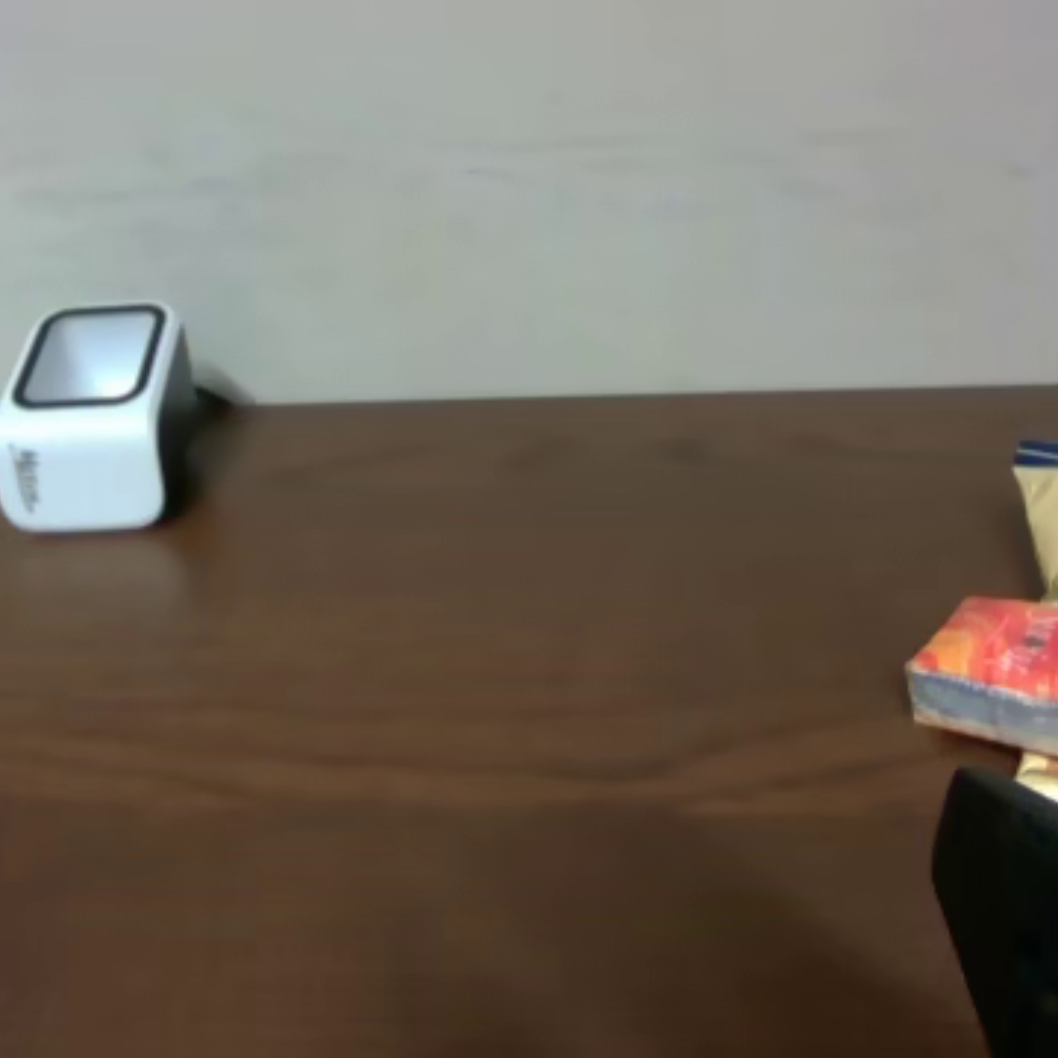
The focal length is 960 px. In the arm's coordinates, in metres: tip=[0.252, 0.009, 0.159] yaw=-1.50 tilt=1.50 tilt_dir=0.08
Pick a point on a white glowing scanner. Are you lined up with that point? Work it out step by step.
White glowing scanner: at (86, 430)
Where the gripper would land, going straight down: below the image
Error right in the image ≈ -0.178 m
Error up in the image ≈ 0.352 m
Image right, in the arm's axes = (cos(yaw), sin(yaw)) = (cos(-1.50), sin(-1.50)) = (0.071, -0.997)
Image up, in the arm's axes = (-sin(yaw), cos(yaw)) = (0.997, 0.071)
Move = error right × image right + error up × image up = -0.178 × (0.071, -0.997) + 0.352 × (0.997, 0.071) = (0.338, 0.202) m
Goal = tip + move = (0.252, 0.009) + (0.338, 0.202) = (0.590, 0.211) m
Distance to move = √(0.338² + 0.202²) = 0.394 m
Lined up (within 0.02 m)? 0.394 ≥ 0.02, so no
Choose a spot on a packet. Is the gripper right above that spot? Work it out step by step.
Packet: at (1041, 677)
Where the gripper would land, going straight down: below the image
Error right in the image ≈ 0.190 m
Error up in the image ≈ 0.187 m
Image right, in the arm's axes = (cos(yaw), sin(yaw)) = (cos(-1.50), sin(-1.50)) = (0.071, -0.997)
Image up, in the arm's axes = (-sin(yaw), cos(yaw)) = (0.997, 0.071)
Move = error right × image right + error up × image up = 0.190 × (0.071, -0.997) + 0.187 × (0.997, 0.071) = (0.200, -0.176) m
Goal = tip + move = (0.252, 0.009) + (0.200, -0.176) = (0.452, -0.167) m
Distance to move = √(0.200² + (-0.176)²) = 0.266 m
Lined up (within 0.02 m)? 0.266 ≥ 0.02, so no
